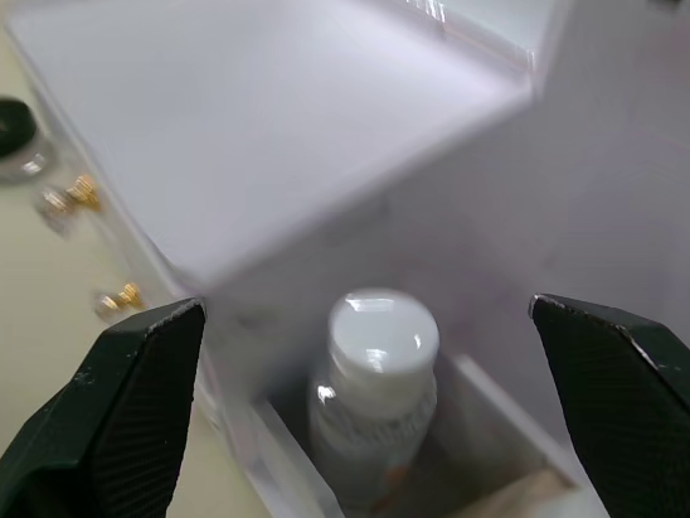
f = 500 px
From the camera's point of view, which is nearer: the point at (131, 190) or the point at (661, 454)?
The point at (661, 454).

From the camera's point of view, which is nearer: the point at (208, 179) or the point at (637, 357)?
The point at (637, 357).

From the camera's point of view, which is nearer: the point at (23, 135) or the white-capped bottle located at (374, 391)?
The white-capped bottle located at (374, 391).

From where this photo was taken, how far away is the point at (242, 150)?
130 mm.

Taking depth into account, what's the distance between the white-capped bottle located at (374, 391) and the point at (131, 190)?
75 mm.

